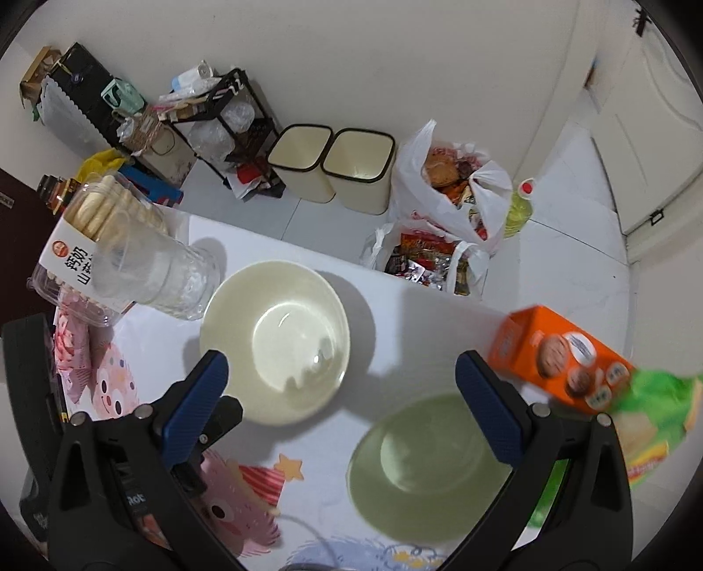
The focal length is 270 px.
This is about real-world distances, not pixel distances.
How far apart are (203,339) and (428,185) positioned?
632 mm

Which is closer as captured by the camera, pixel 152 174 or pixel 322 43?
pixel 322 43

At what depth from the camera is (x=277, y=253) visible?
25.1 centimetres

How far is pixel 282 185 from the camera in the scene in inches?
43.88

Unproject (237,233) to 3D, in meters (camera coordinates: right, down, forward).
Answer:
(-0.108, -0.045, 0.268)

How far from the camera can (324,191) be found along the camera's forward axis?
0.980 meters

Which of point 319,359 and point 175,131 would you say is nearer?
point 319,359

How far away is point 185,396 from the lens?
0.071 meters

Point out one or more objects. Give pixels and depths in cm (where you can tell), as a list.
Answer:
- green snack bag (658, 422)
- white bowl (274, 343): 22.6 cm
- orange box (557, 356): 12.2 cm
- pale green bowl (430, 466): 16.7 cm

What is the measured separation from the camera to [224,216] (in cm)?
119.4

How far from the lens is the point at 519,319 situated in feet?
0.508

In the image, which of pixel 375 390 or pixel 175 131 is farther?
pixel 175 131

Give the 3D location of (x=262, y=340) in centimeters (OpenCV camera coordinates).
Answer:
(-7.0, 5.8, 23.0)

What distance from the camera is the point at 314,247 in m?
1.043

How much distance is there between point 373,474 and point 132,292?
0.765 ft

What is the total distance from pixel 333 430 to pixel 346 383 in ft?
0.140

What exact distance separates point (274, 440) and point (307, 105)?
91.9cm

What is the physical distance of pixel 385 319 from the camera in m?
0.211
